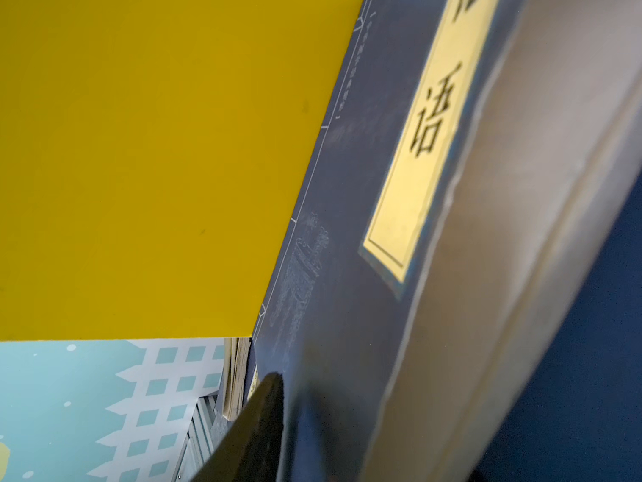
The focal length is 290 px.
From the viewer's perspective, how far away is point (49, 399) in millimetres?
468

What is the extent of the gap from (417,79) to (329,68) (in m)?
0.082

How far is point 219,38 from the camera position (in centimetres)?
11.7

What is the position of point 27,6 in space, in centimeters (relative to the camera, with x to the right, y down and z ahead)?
(-8.9, -6.7, 9.0)

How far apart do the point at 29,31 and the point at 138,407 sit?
2.018 ft

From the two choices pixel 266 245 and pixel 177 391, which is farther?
pixel 177 391

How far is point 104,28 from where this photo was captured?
3.92 inches

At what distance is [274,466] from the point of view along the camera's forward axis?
8.9 cm

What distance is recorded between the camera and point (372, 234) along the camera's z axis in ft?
0.273

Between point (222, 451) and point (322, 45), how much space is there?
0.157 meters

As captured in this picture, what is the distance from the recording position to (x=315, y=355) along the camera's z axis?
0.097 m

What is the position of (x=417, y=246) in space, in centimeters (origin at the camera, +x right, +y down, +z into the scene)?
(2.3, 0.1, 6.6)

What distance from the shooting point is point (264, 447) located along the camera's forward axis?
0.077 m

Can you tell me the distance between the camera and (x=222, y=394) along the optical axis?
51.2 cm

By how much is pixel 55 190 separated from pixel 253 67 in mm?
88

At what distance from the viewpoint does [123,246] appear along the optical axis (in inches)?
4.85

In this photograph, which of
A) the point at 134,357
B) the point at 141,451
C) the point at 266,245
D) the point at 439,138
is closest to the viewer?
the point at 439,138

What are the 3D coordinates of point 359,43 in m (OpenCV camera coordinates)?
(0.019, -0.090, 0.133)

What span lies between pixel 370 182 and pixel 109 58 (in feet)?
0.329

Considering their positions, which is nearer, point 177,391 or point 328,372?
point 328,372

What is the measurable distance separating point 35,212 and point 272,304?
97 millimetres

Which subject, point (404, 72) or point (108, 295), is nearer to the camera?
point (404, 72)

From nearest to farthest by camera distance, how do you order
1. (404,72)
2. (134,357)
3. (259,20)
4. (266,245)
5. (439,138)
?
(439,138)
(404,72)
(259,20)
(266,245)
(134,357)
